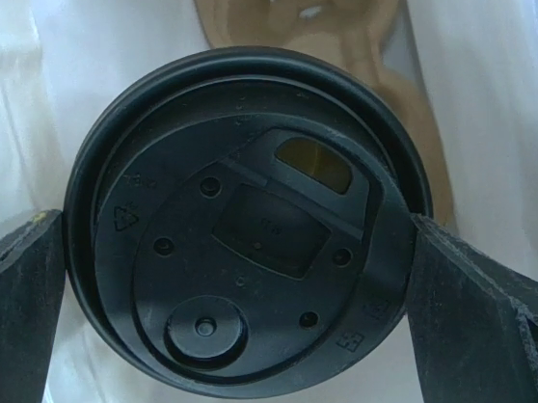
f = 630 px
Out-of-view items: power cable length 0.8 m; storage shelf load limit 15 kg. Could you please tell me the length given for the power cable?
The power cable's length is given as 0.8 m.
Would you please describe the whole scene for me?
The view looks down on a round black plastic lid with a recycling mark and several small round dimples. Dark gripper fingers are on either side of it. A brown molded piece and pale, whitish surfaces are visible behind it.
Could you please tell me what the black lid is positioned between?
The black lid is between the two dark gripper fingers at the left and right edges of the photo.
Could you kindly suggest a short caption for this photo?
Black cup lid between gripper fingers
Tell me how wide the takeout coffee at x=240, y=222 is.
78 mm
